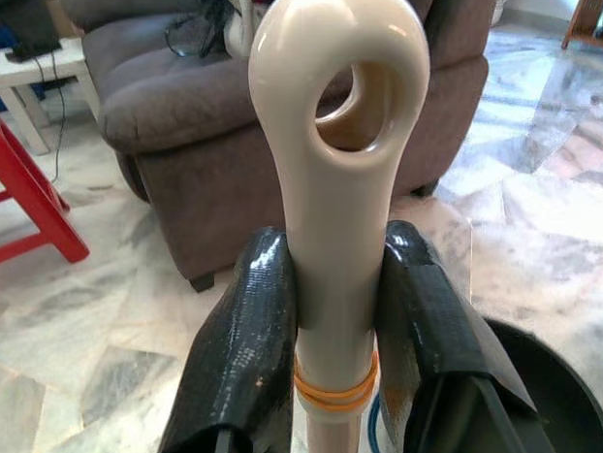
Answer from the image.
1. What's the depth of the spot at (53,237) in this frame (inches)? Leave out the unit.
39.0
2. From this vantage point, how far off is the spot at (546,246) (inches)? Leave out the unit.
39.6
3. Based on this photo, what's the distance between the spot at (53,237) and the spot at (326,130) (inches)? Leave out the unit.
43.8
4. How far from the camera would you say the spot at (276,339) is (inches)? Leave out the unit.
2.4
